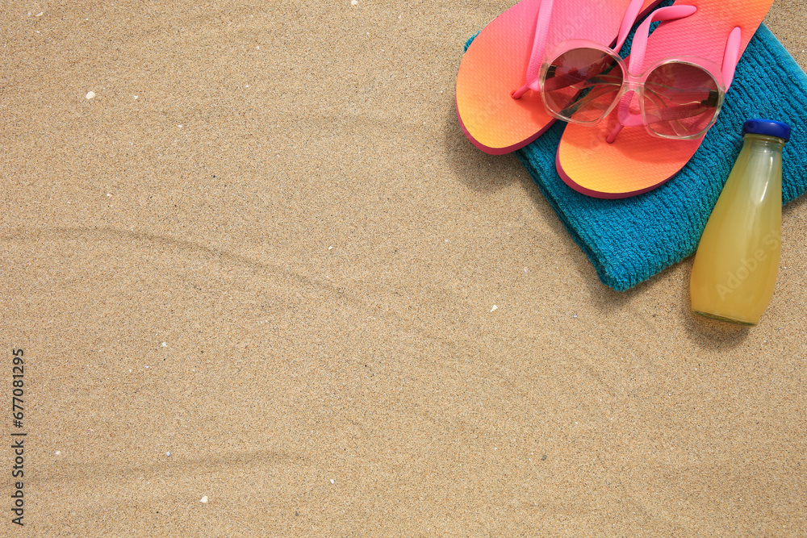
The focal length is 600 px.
In this image, the depth of the yellow drink in bottle is roughly 0.481 m.
From where the picture was taken, the blue bottle cap is about 0.469 m away.
From the viewpoint of this photo, the sunglasses lens at pixel column 582, row 85 is 0.490 m away.
The photo places the sunglasses frame at a depth of 0.480 m.
By my estimate, the spot at column 232, row 247 is 0.526 m from the camera.
The spot at column 800, row 144 lies at roughly 0.491 m from the camera.
Relative to the camera, the spot at column 236, row 460 sits at a depth of 0.513 m.
The real-world distance between the sunglasses lens at pixel column 582, row 85 and the sunglasses frame at pixel column 632, row 83 is approximately 0.039 m.
